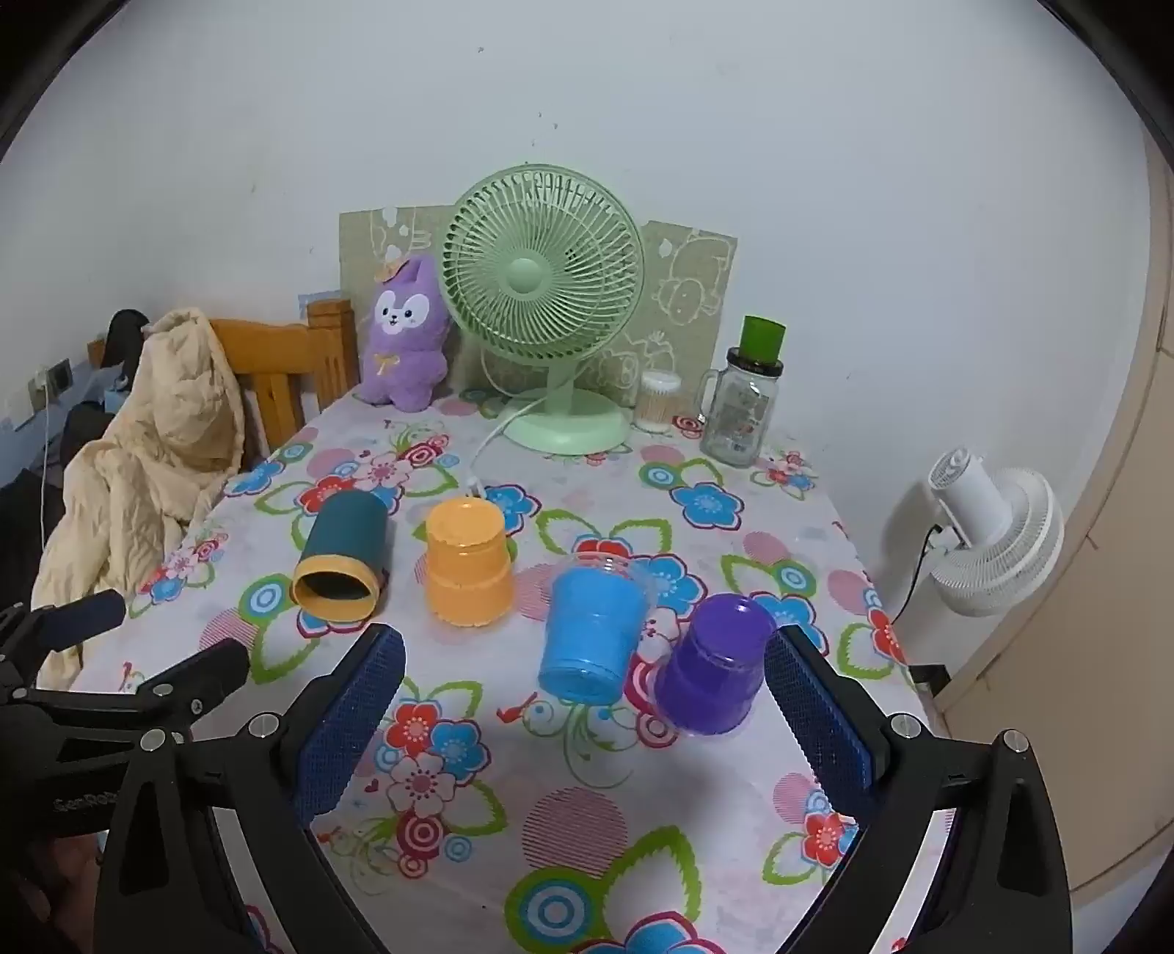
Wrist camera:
1. If the lens is focused on the purple plush toy, should I tell the photographer to turn the focus nearer or farther to sharpen the purple cup at <706, 687>?
nearer
2. Claim one: the purple plush toy is longer than the purple cup at <706, 687>. Claim two: the purple plush toy is shorter than the purple cup at <706, 687>. Which one can be rejected, claim two or claim one?
claim two
3. Suppose the planner mirrors the frame horizontally. Which side, left or right, holds the purple plush toy?
right
4. If a function returns true when its first argument is farther from the camera, does `check(the green fan, the purple plush toy)` return true?
no
5. If the blue cup at <601, 597> were moved halfway toward the purple plush toy, would it then be right of the purple plush toy in the camera's view?
yes
6. Which would leave less of the scene visible when the robot holds it up to its camera, the purple plush toy or the orange cup at <470, 571>?
the purple plush toy
